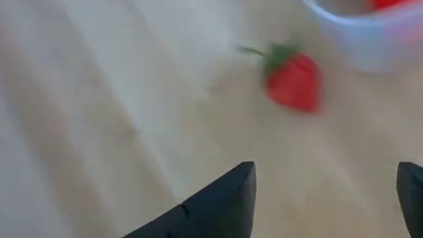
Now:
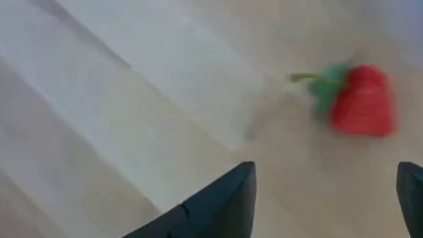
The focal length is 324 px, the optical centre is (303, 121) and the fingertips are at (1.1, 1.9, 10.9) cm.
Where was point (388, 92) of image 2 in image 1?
[315, 75]
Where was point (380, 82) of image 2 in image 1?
[310, 66]
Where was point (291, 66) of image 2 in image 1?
[241, 37]
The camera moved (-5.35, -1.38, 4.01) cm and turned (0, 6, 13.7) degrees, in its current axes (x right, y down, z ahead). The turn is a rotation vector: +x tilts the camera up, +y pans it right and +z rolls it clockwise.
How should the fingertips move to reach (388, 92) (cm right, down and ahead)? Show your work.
Same point in image 1: (315, 75)
Lens distortion: small
With the camera's turn undone = (315, 75) rotated by (0, -6, -13.7) degrees = (270, 77)
Disparity in x = 270 - 388 = -118 px
Pixels from centre = 270 - 303 = -33 px
Depth = (focal length * move right - pixels from centre * move ahead) / disparity = (324 * (-5.35) - (-33) * 4.01) / (-118) = (-1733.4 - (-132.33)) / (-118) = -1601.07 / (-118) = 13.6 cm
Right of the camera = (x - centre x) * depth / focal length = (388 - 303) * 13.6 / 324 = 3.6 cm
Down from the camera = (y - centre y) * depth / focal length = (92 - 121) * 13.6 / 324 = -1.2 cm
Offset = (right, down, depth) - fingertips = (3.6, -1.2, 13.6) - (1.1, 1.9, 10.9) = (2.5, -3.1, 2.7) cm
Would the fingertips close on that exact spot? no
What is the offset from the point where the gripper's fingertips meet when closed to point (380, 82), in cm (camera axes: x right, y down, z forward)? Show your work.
Same point in image 1: (310, 66)
Lens distortion: small
With the camera's turn undone = (310, 66) rotated by (0, -6, -13.7) degrees = (263, 70)
Disparity in x = 263 - 380 = -117 px
Pixels from centre = 263 - 303 = -40 px
Depth = (focal length * move right - pixels from centre * move ahead) / disparity = (324 * (-5.35) - (-40) * 4.01) / (-117) = (-1733.4 - (-160.4)) / (-117) = -1573 / (-117) = 13.4 cm
Right of the camera = (x - centre x) * depth / focal length = (380 - 303) * 13.4 / 324 = 3.2 cm
Down from the camera = (y - centre y) * depth / focal length = (82 - 121) * 13.4 / 324 = -1.6 cm
Offset = (right, down, depth) - fingertips = (3.2, -1.6, 13.4) - (1.1, 1.9, 10.9) = (2.1, -3.5, 2.5) cm
Would the fingertips close on that exact spot? no
